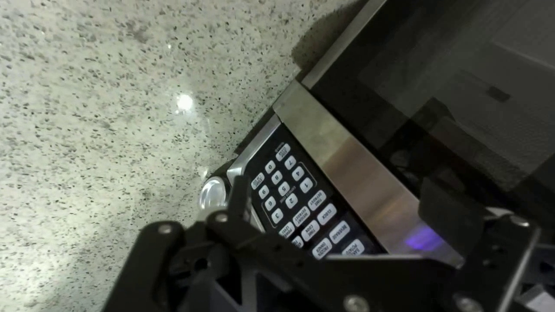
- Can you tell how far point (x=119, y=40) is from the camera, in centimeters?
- 24.6 centimeters or so.
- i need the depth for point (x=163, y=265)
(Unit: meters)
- Approximately 0.090 meters.
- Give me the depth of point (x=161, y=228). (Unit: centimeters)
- The camera is 10.5 centimeters from point (x=161, y=228).
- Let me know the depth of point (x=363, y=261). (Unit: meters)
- The depth is 0.097 meters.
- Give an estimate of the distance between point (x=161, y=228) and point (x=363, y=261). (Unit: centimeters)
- Straight line: 6.5 centimeters.
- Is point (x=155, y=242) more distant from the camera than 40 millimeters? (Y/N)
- Y.
